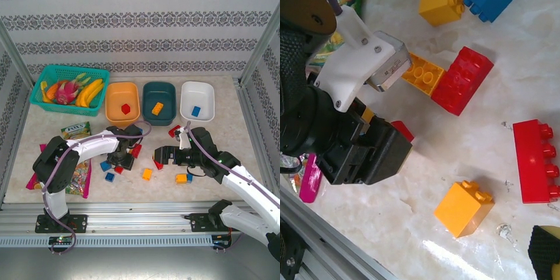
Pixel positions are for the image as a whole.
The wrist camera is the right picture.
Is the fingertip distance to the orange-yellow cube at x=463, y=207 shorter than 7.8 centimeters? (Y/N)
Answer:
N.
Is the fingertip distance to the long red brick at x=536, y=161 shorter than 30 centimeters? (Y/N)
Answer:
Y.
